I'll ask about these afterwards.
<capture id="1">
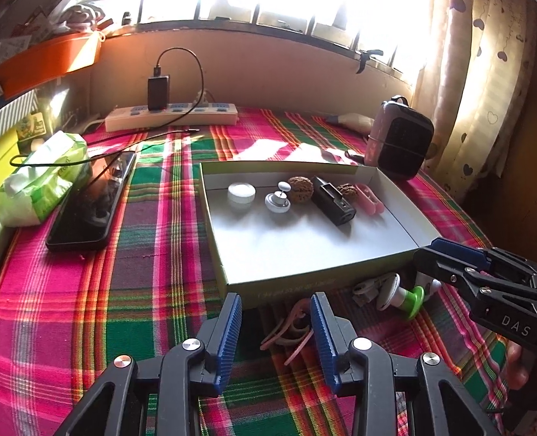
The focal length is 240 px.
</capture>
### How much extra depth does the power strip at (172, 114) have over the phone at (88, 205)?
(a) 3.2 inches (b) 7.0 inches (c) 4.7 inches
(b) 7.0 inches

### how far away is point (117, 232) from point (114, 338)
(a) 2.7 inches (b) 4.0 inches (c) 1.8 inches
(b) 4.0 inches

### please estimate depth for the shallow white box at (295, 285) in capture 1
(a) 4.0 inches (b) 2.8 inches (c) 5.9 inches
(c) 5.9 inches

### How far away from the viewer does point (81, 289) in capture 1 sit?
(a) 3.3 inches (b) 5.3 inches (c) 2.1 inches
(b) 5.3 inches

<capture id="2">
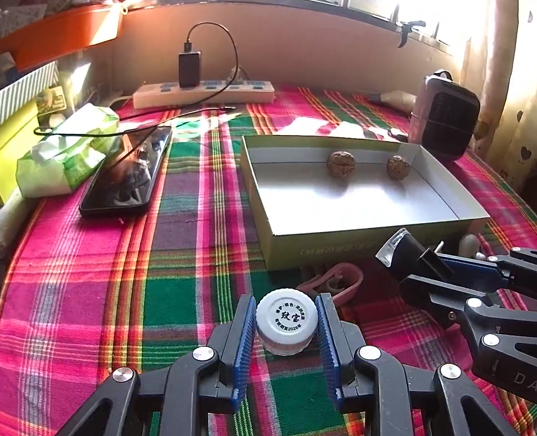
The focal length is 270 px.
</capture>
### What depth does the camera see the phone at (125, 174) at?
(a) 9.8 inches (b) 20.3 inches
(a) 9.8 inches

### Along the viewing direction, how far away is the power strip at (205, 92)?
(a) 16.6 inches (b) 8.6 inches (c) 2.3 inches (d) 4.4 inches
(a) 16.6 inches

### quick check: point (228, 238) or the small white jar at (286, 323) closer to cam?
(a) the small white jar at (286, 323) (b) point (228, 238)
(a) the small white jar at (286, 323)

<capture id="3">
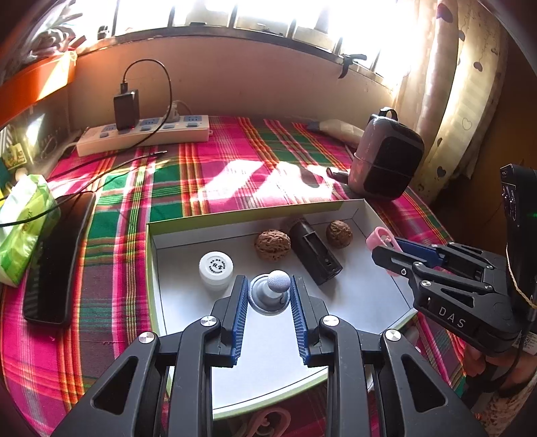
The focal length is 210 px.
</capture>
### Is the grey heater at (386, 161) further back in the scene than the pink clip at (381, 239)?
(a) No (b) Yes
(b) Yes

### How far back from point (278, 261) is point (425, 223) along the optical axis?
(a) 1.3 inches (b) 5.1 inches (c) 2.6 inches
(b) 5.1 inches

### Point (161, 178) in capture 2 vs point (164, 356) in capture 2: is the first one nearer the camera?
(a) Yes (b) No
(b) No

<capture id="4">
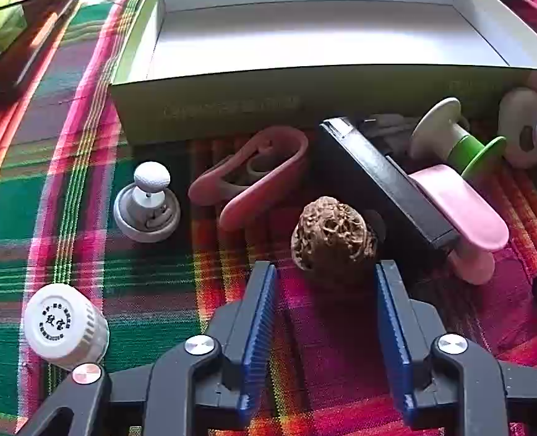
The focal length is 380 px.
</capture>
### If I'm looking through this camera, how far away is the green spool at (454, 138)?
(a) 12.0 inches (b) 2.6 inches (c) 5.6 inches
(c) 5.6 inches

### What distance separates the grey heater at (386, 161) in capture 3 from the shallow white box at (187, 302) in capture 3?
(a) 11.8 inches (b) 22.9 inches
(a) 11.8 inches

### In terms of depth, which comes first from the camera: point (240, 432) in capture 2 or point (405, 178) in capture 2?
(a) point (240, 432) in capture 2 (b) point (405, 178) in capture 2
(a) point (240, 432) in capture 2

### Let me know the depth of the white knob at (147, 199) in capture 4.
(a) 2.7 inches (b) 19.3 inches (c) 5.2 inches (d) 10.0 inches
(c) 5.2 inches

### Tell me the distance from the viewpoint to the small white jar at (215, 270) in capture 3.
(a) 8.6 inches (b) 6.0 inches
(b) 6.0 inches

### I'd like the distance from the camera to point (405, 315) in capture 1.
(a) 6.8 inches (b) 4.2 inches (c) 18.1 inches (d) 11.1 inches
(a) 6.8 inches

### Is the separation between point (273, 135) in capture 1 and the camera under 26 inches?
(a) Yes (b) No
(a) Yes

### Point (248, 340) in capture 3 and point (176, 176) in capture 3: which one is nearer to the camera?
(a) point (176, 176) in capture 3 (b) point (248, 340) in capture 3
(b) point (248, 340) in capture 3

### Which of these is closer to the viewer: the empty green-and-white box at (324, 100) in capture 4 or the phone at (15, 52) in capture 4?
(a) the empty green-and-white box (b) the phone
(a) the empty green-and-white box

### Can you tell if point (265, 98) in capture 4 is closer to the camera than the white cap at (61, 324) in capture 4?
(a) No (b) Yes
(a) No

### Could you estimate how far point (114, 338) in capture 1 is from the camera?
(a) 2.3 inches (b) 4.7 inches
(b) 4.7 inches

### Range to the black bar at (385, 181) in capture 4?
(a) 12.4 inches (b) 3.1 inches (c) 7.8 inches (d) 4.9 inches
(d) 4.9 inches

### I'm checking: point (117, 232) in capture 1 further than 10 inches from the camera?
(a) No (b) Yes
(a) No

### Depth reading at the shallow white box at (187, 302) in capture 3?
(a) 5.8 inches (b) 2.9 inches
(a) 5.8 inches

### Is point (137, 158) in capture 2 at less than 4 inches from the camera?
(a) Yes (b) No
(b) No

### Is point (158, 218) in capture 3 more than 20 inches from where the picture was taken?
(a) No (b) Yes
(a) No

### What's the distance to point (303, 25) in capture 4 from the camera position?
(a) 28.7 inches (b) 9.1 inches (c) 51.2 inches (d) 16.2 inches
(b) 9.1 inches

